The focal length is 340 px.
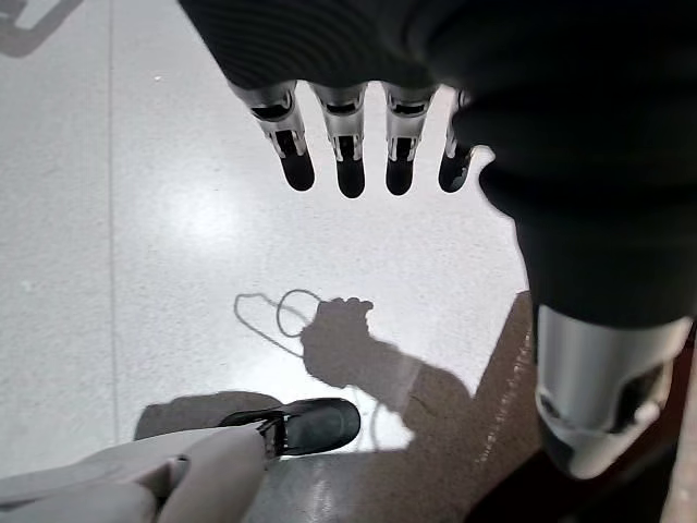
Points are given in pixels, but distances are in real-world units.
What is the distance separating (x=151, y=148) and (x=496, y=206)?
1.979 feet

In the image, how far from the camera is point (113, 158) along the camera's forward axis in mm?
514

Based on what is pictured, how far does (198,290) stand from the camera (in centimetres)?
49.0

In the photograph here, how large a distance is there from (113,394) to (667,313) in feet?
1.802

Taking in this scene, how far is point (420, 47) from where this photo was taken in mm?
60

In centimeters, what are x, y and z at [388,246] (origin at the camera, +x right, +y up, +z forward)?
(5.2, 5.6, 55.0)

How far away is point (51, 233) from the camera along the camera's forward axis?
475 millimetres

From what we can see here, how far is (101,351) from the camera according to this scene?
0.452m

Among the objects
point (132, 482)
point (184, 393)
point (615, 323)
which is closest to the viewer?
point (615, 323)

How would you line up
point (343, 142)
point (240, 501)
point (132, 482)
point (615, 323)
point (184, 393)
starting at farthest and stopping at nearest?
point (184, 393)
point (240, 501)
point (132, 482)
point (343, 142)
point (615, 323)

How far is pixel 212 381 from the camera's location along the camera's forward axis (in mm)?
468

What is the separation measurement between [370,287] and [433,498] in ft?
1.010

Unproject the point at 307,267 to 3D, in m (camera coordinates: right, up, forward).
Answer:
(-0.074, 0.021, 0.523)

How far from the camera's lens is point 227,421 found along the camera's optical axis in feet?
1.468

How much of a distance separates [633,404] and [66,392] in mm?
571

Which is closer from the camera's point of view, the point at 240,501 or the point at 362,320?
the point at 240,501

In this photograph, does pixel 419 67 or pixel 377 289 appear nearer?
pixel 419 67

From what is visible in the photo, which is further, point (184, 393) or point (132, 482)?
point (184, 393)

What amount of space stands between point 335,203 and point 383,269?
135 millimetres

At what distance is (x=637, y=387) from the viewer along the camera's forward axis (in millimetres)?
74

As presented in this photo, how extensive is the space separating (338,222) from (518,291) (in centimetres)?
31.9

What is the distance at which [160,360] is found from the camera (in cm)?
46.2

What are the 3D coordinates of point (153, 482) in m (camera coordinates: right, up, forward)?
(-0.140, -0.138, 0.236)
